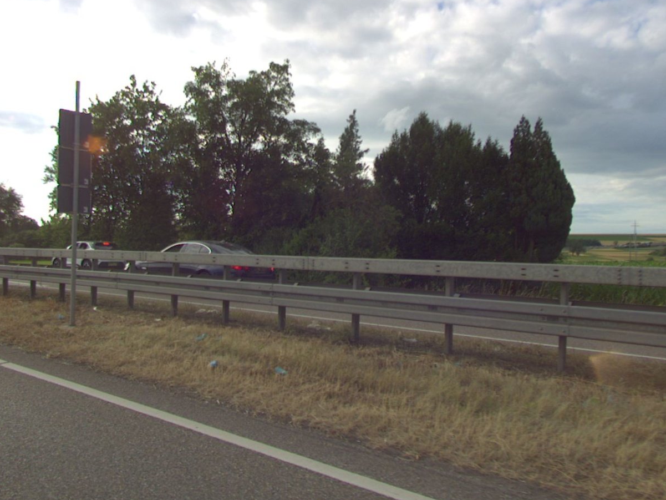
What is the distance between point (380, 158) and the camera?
92.4ft

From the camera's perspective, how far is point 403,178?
27.3m

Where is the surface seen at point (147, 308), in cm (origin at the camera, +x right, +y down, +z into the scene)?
(-386, 119, 1127)

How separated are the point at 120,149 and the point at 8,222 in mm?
20160

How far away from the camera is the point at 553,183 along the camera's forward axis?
24.3 m

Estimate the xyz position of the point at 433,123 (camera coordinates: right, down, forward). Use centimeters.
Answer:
(504, -625, 2840)

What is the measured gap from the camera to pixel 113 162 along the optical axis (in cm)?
2964

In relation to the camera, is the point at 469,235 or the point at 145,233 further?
the point at 145,233

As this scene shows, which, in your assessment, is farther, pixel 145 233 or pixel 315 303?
pixel 145 233

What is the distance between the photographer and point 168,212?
3036 cm

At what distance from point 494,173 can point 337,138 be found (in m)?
9.93

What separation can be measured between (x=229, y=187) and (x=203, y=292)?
58.6 ft

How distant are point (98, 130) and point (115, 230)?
6072 mm

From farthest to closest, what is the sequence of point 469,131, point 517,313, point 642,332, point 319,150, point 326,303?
1. point 319,150
2. point 469,131
3. point 326,303
4. point 517,313
5. point 642,332

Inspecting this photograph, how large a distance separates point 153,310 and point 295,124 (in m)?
18.1

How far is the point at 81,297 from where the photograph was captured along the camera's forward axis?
42.1 feet

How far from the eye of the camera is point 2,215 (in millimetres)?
43505

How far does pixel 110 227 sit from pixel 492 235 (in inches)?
890

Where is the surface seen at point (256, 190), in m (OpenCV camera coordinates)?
(-3.54, -2.68, 25.26)

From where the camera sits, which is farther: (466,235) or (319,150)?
(319,150)

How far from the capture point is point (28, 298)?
12.9 metres

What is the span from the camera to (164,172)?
88.5ft

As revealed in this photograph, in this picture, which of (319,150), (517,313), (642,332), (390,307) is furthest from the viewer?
(319,150)
